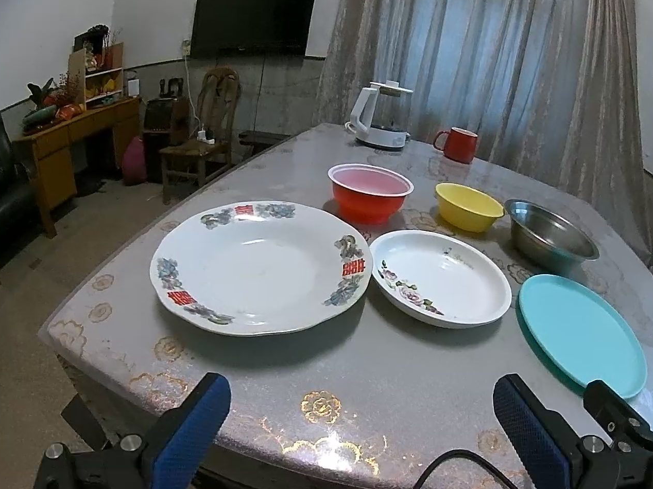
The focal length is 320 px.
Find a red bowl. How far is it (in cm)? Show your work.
Location: (370, 199)
Endpoints: (333, 194), (409, 194)
Size in pixels = 409 − 333 = 76 px
Real size ≈ 9.1 cm
Depth = focal length × real size / size in pixels = 320 × 9.1 / 76 = 38.3 cm
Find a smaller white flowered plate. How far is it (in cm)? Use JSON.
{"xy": [441, 277], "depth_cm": 32.7}
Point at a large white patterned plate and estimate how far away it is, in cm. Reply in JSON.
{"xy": [256, 267], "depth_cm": 29.8}
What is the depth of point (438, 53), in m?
1.49
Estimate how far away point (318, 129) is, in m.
0.81
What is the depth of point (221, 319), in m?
0.21
